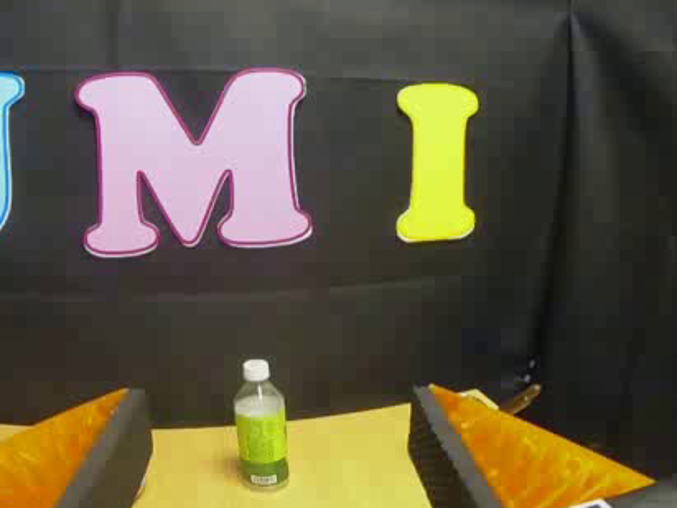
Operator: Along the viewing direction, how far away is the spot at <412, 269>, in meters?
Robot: 0.997 m
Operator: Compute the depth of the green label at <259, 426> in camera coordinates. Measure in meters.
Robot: 0.621 m
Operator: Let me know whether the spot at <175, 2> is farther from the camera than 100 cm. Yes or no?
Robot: no
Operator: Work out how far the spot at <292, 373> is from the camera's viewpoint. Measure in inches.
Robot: 36.9 in
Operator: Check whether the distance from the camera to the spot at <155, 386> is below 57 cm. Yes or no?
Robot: no
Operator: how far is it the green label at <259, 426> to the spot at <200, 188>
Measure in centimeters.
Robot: 44.3 cm
